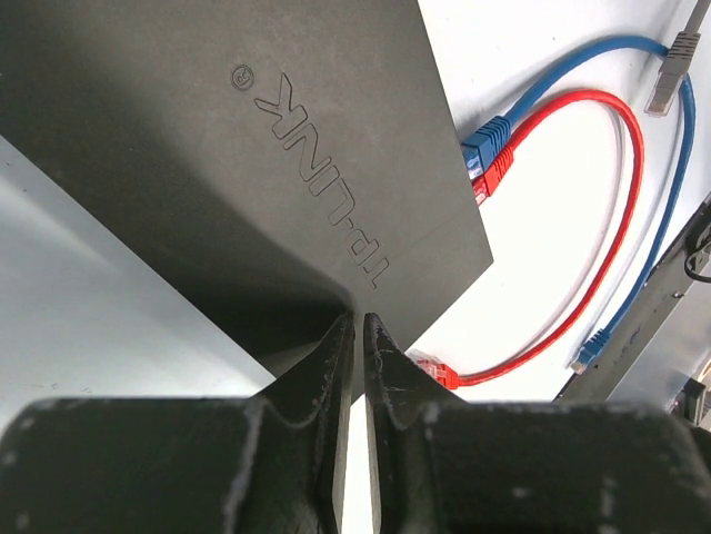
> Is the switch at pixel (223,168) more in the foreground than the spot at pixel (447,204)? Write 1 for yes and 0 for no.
1
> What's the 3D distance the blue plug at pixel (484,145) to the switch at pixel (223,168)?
Straight line: 0.11 meters.
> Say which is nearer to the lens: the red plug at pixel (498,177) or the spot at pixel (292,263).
The spot at pixel (292,263), by the look of it.
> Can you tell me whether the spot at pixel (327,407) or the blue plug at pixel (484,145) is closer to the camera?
Pretty sure it's the spot at pixel (327,407).
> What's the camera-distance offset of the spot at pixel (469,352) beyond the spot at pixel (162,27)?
That's about 0.17 meters.
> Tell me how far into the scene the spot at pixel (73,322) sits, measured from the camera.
Around 0.12 meters.
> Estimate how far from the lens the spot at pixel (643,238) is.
It's about 0.35 meters away.
